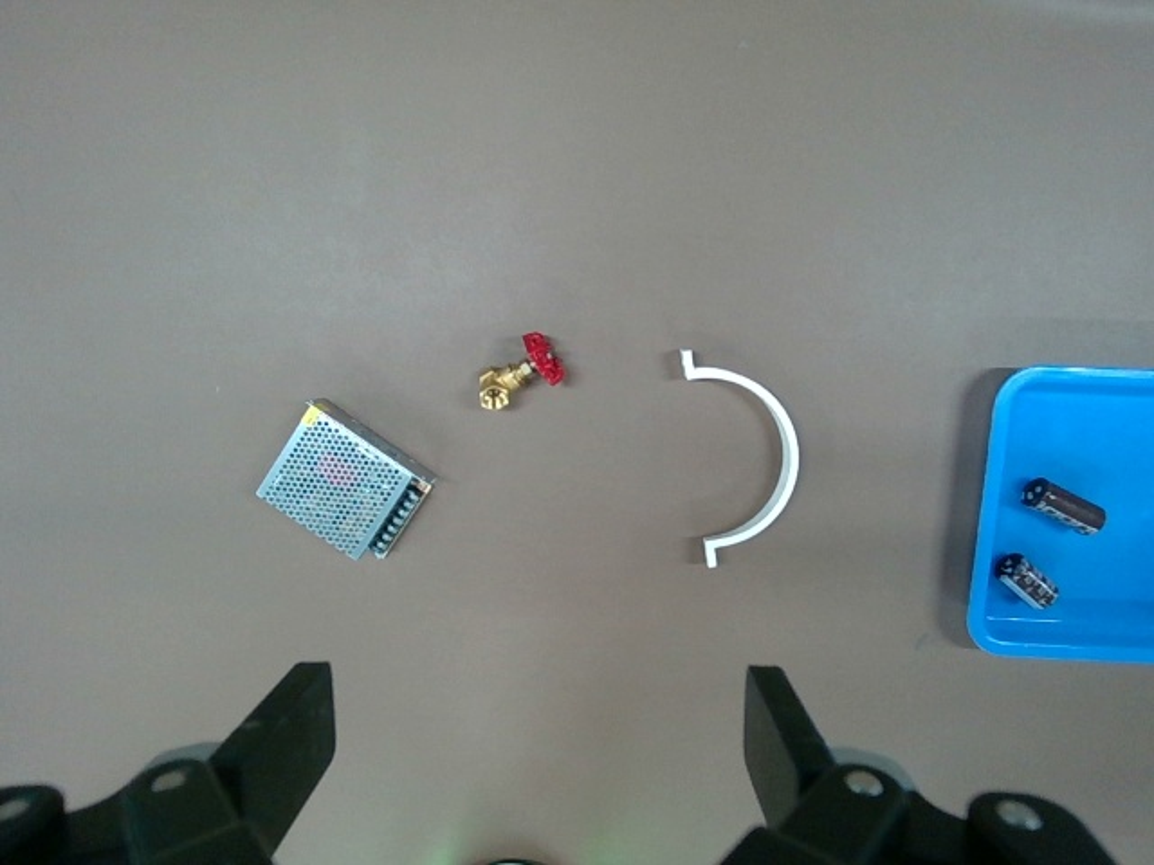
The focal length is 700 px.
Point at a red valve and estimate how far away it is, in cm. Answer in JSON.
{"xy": [547, 364], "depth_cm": 59.8}
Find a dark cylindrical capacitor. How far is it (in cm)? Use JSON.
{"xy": [1043, 494], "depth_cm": 61.3}
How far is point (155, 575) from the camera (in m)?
0.675
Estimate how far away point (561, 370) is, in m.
0.636
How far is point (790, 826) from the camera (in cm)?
9.4
